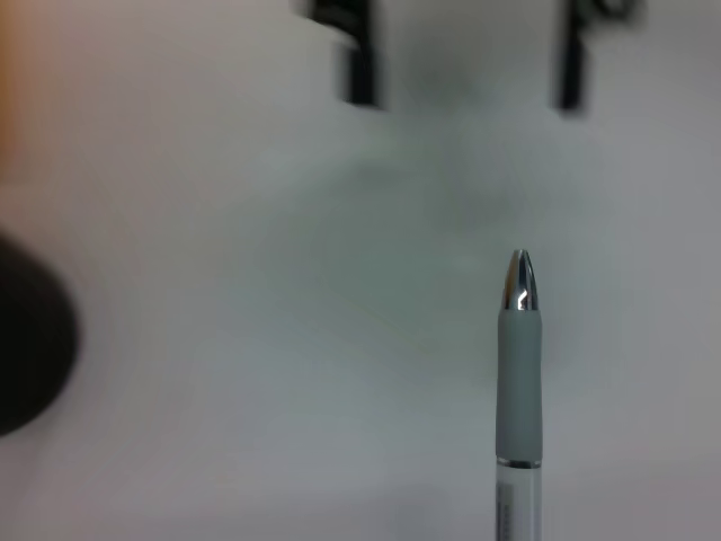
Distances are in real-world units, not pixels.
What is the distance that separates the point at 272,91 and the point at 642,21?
18.1 cm

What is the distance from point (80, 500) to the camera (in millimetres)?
259

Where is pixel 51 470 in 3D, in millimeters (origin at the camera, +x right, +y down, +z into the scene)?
(-114, 75, 263)

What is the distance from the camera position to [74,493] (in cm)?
26.0

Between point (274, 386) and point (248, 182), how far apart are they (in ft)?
0.300

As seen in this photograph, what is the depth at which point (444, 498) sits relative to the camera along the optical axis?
0.263m

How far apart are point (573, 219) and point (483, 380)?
8.3 cm

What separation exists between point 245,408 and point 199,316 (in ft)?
0.141

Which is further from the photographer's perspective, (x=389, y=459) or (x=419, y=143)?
(x=419, y=143)

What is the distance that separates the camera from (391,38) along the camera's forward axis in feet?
1.076

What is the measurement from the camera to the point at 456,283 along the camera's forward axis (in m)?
0.291

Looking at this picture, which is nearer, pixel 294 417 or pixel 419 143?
pixel 294 417

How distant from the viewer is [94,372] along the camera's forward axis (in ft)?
0.904

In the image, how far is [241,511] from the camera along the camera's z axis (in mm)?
259

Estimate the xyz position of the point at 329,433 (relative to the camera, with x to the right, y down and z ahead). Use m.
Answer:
(-0.009, 0.063, 0.269)

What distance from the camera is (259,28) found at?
0.328 meters

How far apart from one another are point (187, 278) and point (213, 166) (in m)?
0.053

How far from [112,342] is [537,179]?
0.194 metres

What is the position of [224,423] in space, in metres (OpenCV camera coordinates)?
(-0.050, 0.059, 0.270)

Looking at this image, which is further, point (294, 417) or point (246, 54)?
point (246, 54)

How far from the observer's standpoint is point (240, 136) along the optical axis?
0.310 m
